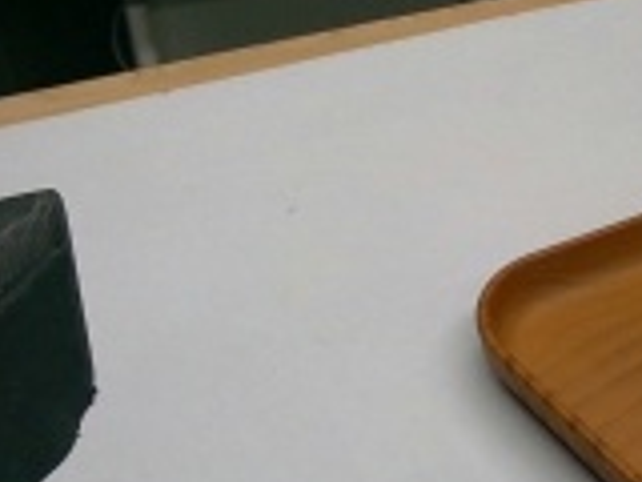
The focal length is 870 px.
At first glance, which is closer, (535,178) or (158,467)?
(158,467)

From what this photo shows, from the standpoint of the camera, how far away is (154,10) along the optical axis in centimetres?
167.6

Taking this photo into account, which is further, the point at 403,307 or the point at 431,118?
the point at 431,118

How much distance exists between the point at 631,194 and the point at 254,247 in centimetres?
13.4

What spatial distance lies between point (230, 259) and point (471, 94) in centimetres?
16.3

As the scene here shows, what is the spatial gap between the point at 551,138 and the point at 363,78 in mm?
115

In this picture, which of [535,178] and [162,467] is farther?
[535,178]

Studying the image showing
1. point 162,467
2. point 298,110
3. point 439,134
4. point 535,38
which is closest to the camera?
point 162,467

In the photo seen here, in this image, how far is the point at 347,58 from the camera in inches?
17.83

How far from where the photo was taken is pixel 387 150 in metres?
0.351

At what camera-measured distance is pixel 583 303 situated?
0.242 metres

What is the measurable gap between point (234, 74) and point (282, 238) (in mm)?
198

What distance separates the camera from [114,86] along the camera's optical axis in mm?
480

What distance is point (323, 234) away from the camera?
29.8cm

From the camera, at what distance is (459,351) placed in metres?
0.235

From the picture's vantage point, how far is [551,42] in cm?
45.2

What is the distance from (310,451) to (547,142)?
18.8cm

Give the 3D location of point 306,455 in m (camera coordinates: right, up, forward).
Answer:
(-0.003, -0.051, 0.208)

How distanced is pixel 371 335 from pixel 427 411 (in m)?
0.036

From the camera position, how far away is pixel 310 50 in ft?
1.670

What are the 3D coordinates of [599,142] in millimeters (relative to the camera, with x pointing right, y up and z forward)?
(113, 40, 340)

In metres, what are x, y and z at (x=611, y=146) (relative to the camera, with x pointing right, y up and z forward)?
(0.117, 0.038, 0.336)

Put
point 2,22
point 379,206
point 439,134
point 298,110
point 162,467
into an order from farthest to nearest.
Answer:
point 2,22, point 298,110, point 439,134, point 379,206, point 162,467
